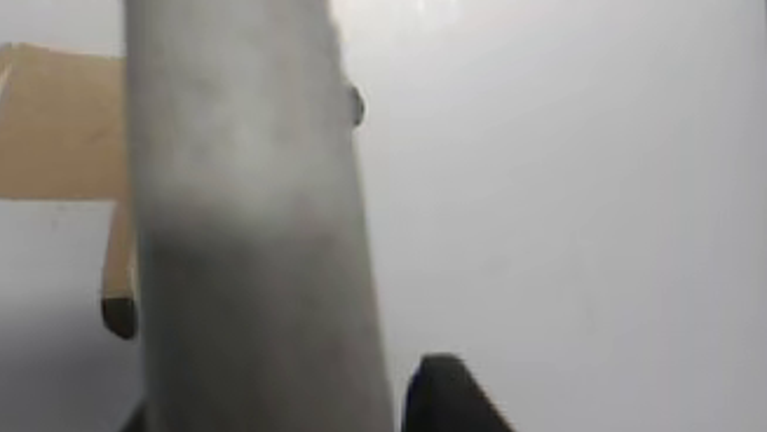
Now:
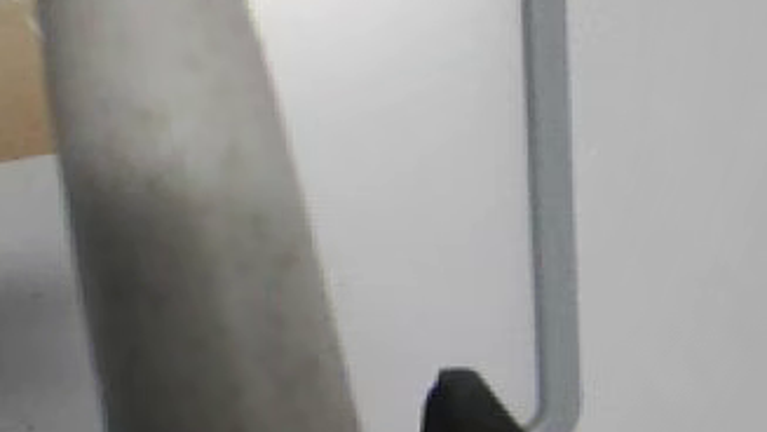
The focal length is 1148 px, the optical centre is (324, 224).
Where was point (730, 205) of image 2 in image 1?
out of view
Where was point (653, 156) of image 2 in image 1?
out of view
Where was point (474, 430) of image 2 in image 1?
on the gripper
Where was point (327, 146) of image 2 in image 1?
[567, 167]
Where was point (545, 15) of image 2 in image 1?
out of view
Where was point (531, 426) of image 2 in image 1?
out of view
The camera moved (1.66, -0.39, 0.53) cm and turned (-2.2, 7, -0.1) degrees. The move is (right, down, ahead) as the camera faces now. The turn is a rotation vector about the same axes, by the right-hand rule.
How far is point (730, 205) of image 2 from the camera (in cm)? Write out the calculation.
Match in image 1: out of view, so can't triangulate
Depth by eye ≈ 20.9 cm
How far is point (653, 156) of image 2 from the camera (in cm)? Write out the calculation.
Match in image 1: out of view, so can't triangulate
Depth by eye ≈ 20.5 cm
